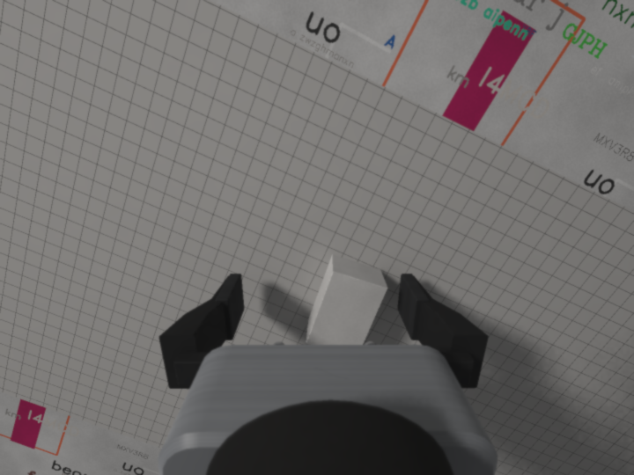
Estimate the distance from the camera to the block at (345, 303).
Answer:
roughly 167 mm
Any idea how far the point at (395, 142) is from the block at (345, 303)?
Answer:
roughly 89 mm
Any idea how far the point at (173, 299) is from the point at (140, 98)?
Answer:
roughly 117 mm
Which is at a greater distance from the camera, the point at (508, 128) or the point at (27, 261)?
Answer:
the point at (27, 261)
